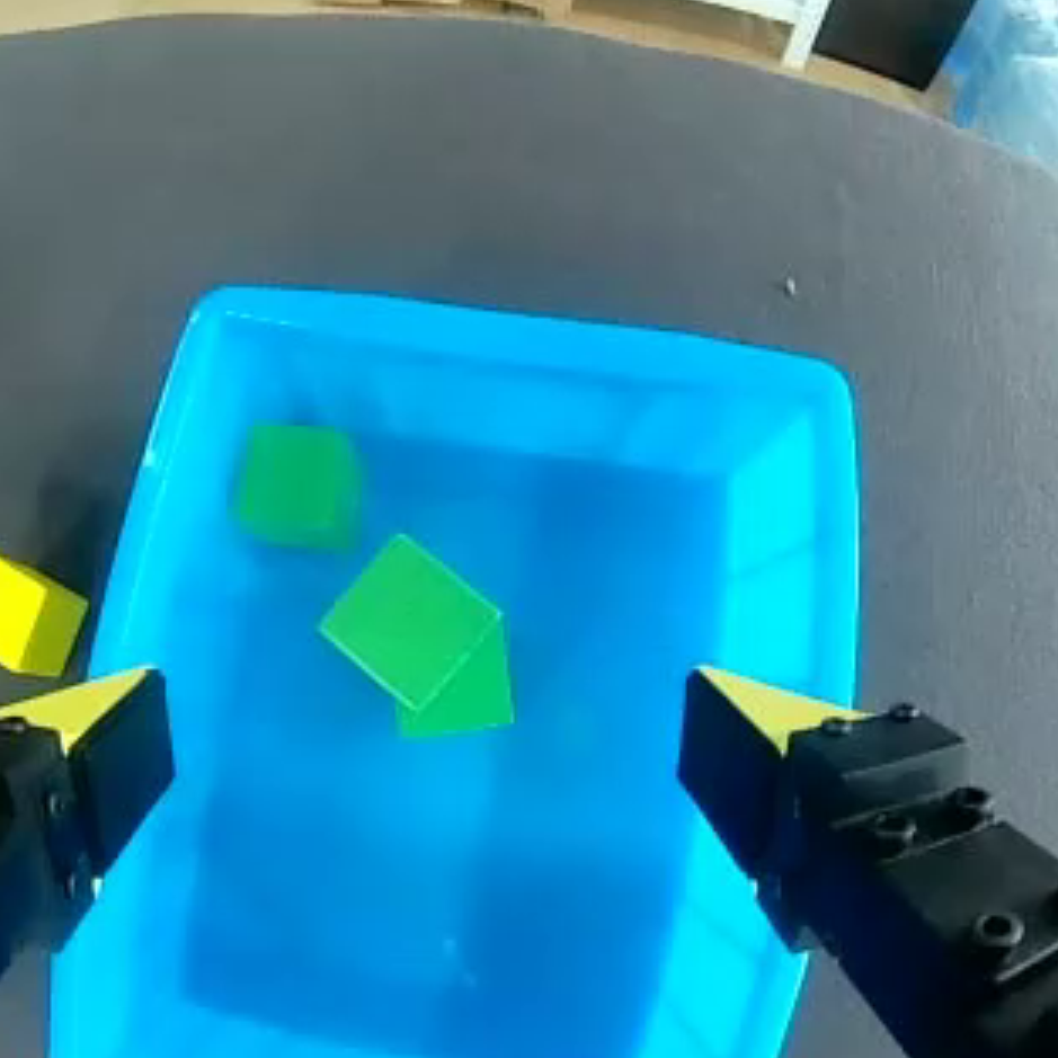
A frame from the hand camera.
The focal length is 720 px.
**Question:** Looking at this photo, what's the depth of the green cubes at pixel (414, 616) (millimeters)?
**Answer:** 149

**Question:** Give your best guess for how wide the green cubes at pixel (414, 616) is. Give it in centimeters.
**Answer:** 3.0

